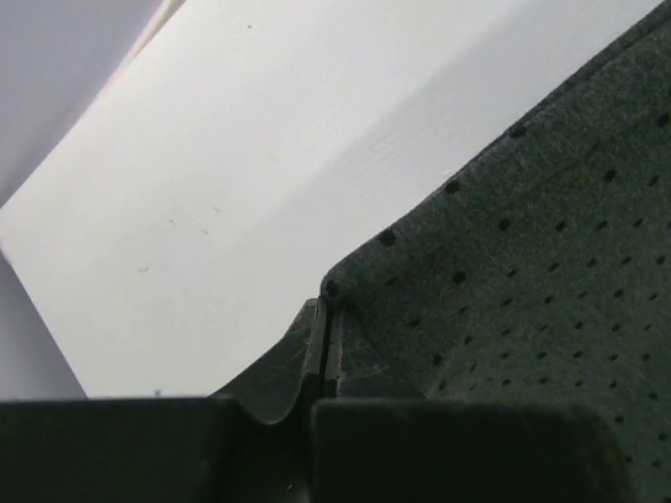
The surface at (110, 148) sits 14.8 in from the camera.
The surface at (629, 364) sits 7.9 in from the camera.
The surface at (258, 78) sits 12.7 in from the camera.
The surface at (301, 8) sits 12.1 in from the camera.
